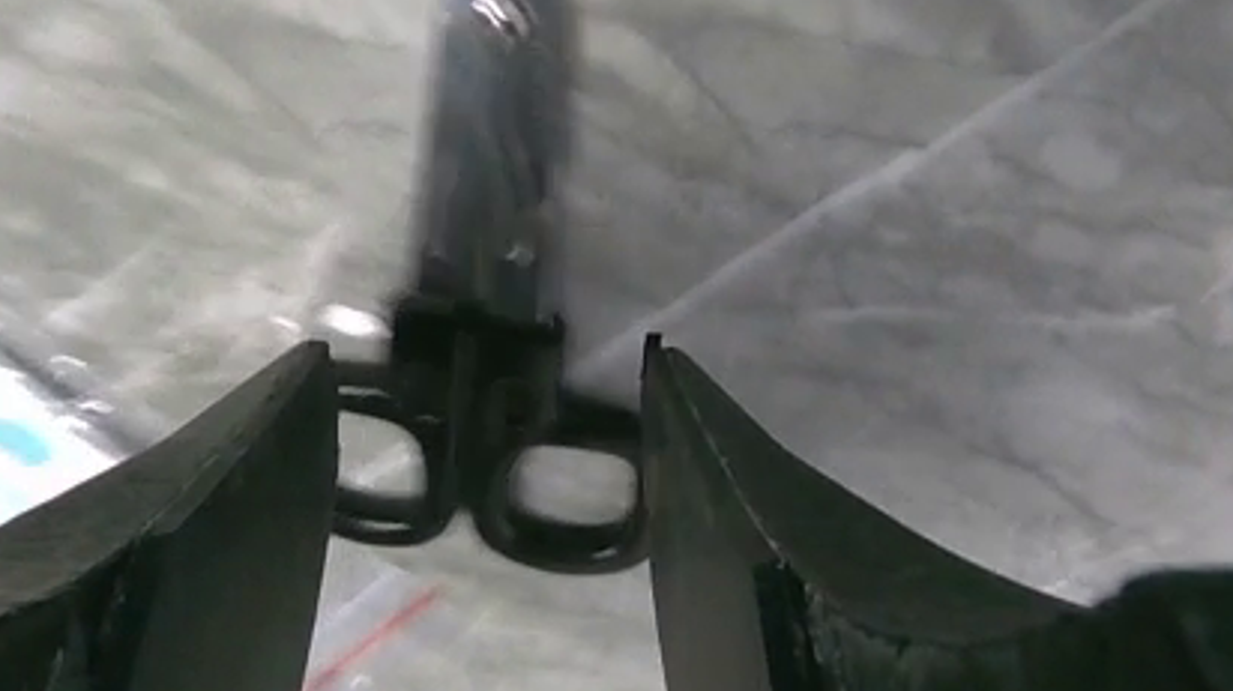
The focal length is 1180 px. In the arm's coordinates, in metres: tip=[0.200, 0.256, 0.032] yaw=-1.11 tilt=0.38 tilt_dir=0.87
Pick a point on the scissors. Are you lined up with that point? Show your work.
Scissors: at (468, 378)
Spot straight below the gripper: (507, 303)
Gap right in the picture ≈ -0.005 m
Gap up in the picture ≈ -0.013 m
Picture right, in the arm's axes = (cos(yaw), sin(yaw)) = (cos(-1.11), sin(-1.11)) = (0.445, -0.896)
Picture up, in the arm's axes = (-sin(yaw), cos(yaw)) = (0.896, 0.445)
Move = gap right · picture right + gap up · picture up = -0.005 · (0.445, -0.896) + (-0.013) · (0.896, 0.445) = (-0.014, -0.001) m
Goal = tip + move = (0.200, 0.256) + (-0.014, -0.001) = (0.186, 0.255) m
Distance to move = √((-0.014)² + (-0.001)²) = 0.014 m
Lined up (within 0.02 m)? 0.014 < 0.02, so yes
